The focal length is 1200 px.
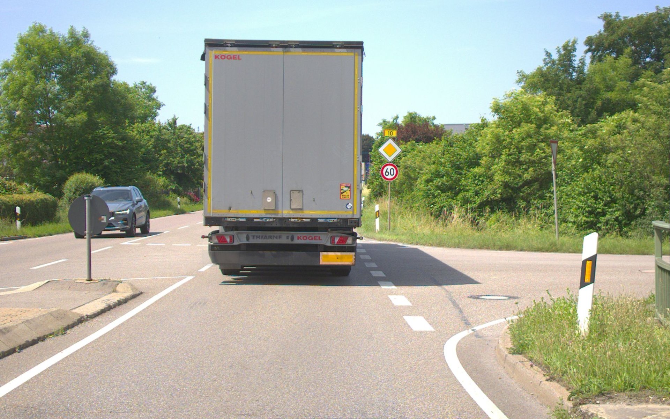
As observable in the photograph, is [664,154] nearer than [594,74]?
Yes

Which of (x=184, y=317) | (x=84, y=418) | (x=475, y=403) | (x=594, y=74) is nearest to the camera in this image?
(x=84, y=418)

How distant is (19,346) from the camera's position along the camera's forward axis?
35.9ft

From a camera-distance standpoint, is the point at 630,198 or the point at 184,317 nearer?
the point at 184,317

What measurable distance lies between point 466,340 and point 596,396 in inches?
191

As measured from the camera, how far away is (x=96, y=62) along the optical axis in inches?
2732

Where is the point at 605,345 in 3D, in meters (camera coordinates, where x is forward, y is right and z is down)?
(9.18, 2.09, 1.07)

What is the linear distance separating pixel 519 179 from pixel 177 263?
64.2 ft

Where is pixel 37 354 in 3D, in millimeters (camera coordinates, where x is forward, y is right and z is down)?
(10993, -2714, 1359)

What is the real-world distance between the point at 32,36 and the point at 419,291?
2135 inches

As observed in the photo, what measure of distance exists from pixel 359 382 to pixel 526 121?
34627 millimetres

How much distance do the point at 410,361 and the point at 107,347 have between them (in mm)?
2924

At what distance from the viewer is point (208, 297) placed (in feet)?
56.3

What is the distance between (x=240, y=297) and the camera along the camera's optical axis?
56.2ft

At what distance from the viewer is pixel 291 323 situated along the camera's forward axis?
544 inches

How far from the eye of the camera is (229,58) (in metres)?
18.7

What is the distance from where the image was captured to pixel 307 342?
1219 centimetres

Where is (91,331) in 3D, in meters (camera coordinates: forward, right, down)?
(12.96, -2.62, 1.36)

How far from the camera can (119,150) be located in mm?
69081

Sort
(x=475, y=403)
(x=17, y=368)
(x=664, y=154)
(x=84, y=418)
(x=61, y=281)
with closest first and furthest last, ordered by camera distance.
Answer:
(x=84, y=418), (x=475, y=403), (x=17, y=368), (x=61, y=281), (x=664, y=154)

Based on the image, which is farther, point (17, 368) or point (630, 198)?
point (630, 198)

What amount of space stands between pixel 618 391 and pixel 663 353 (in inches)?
29.2

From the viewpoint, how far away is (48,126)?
68175 mm
